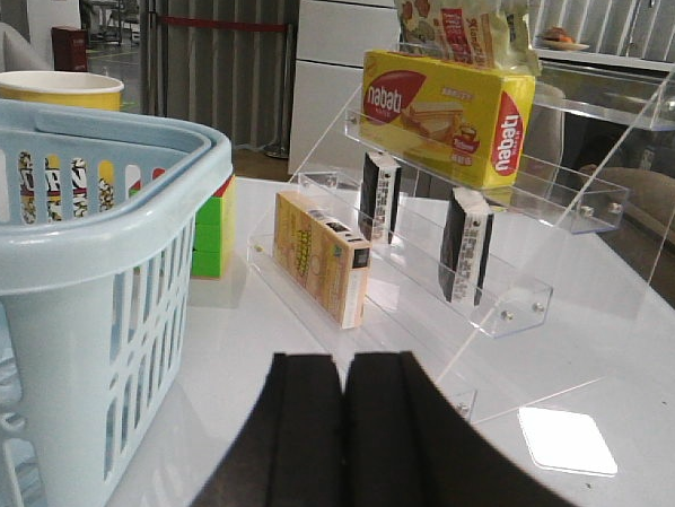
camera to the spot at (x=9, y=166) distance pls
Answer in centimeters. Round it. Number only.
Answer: 39
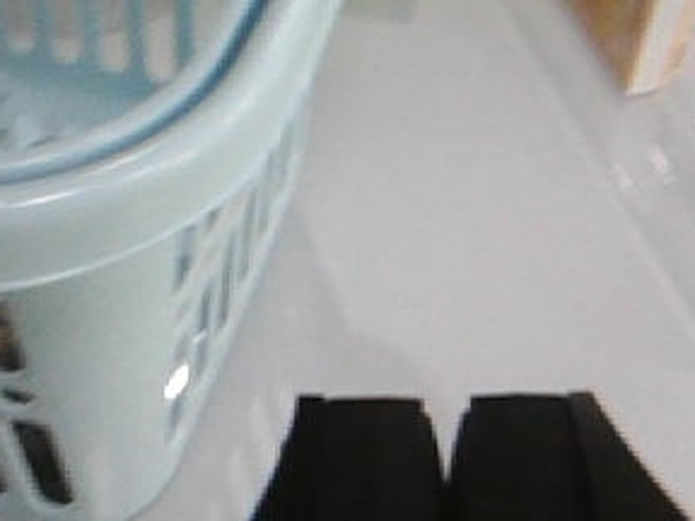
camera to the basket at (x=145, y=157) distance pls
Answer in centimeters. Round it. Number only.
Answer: 22
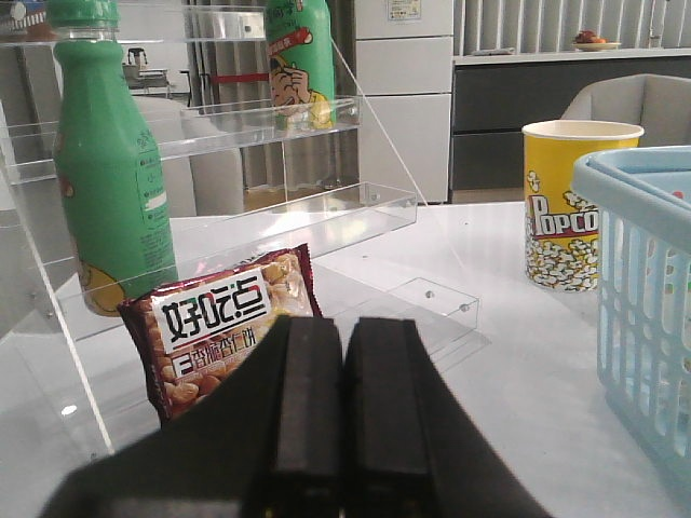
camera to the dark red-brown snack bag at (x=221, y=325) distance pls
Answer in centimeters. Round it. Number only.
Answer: 36
